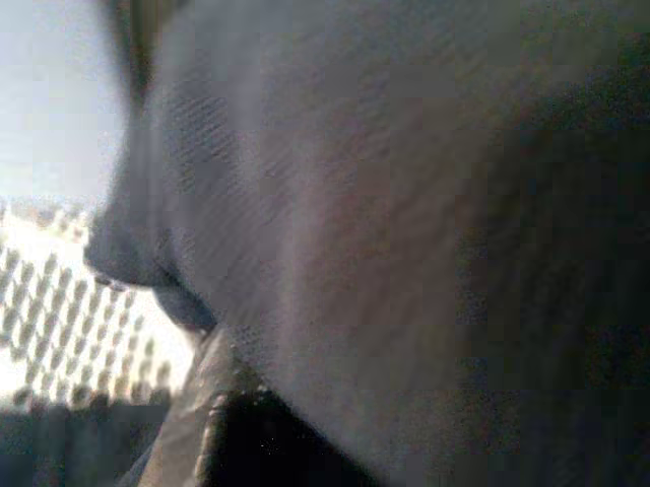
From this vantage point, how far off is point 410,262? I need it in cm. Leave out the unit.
6.2
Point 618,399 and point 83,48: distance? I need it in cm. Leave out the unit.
19.9
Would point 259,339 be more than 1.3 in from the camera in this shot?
Yep
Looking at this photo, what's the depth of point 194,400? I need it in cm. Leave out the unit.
6.5
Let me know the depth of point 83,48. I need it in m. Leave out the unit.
0.164
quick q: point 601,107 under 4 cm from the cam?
Nope
